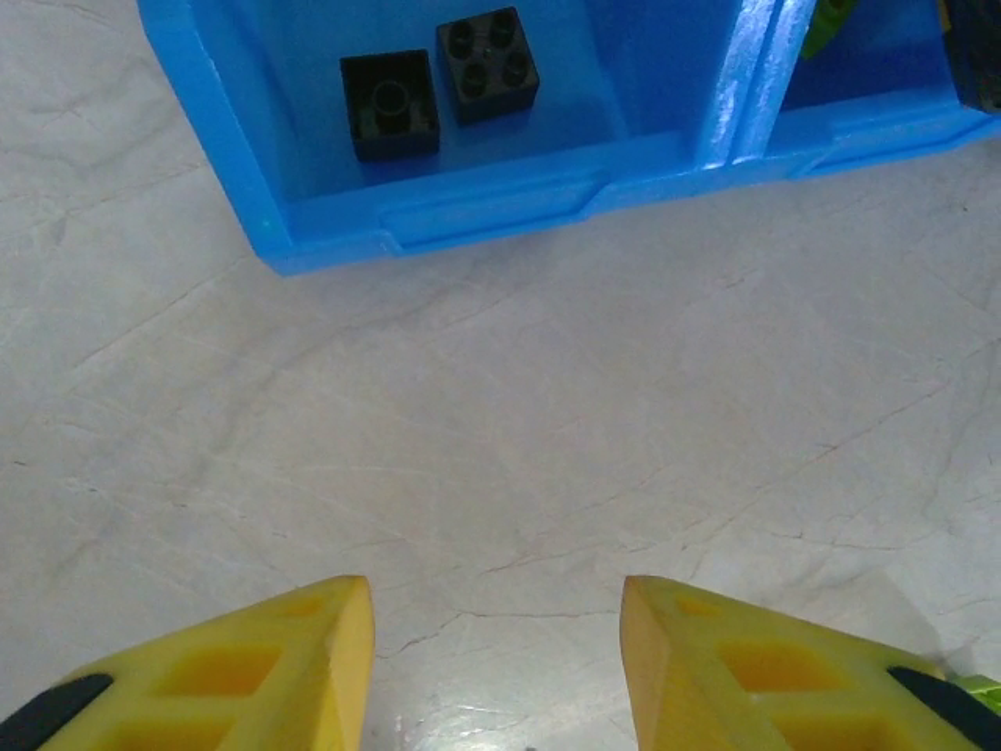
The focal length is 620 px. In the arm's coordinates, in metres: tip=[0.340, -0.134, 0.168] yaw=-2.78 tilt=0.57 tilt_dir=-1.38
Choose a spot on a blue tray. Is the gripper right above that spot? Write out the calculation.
Blue tray: at (673, 97)
Going straight down, the gripper lands at: (454, 508)
Error right in the image: about 0.068 m
Error up in the image: about 0.136 m
Image right, in the arm's axes = (cos(yaw), sin(yaw)) = (cos(-2.78), sin(-2.78)) = (-0.935, -0.354)
Image up, in the arm's axes = (-sin(yaw), cos(yaw)) = (0.354, -0.935)
Move = error right * image right + error up * image up = 0.068 * (-0.935, -0.354) + 0.136 * (0.354, -0.935) = (-0.015, -0.151) m
Target = tip + move = (0.340, -0.134) + (-0.015, -0.151) = (0.325, -0.285) m
Length of the move = sqrt((-0.015)^2 + (-0.151)^2) = 0.152 m
Lined up (within 0.02 m)? 0.152 >= 0.02, so no
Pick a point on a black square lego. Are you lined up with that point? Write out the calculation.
Black square lego: at (387, 86)
Going straight down, the gripper lands at: (454, 508)
Error right in the image: about -0.025 m
Error up in the image: about 0.154 m
Image right, in the arm's axes = (cos(yaw), sin(yaw)) = (cos(-2.78), sin(-2.78)) = (-0.935, -0.354)
Image up, in the arm's axes = (-sin(yaw), cos(yaw)) = (0.354, -0.935)
Move = error right * image right + error up * image up = -0.025 * (-0.935, -0.354) + 0.154 * (0.354, -0.935) = (0.078, -0.135) m
Target = tip + move = (0.340, -0.134) + (0.078, -0.135) = (0.418, -0.269) m
Length of the move = sqrt(0.078^2 + (-0.135)^2) = 0.156 m
Lined up (within 0.02 m)? 0.156 >= 0.02, so no
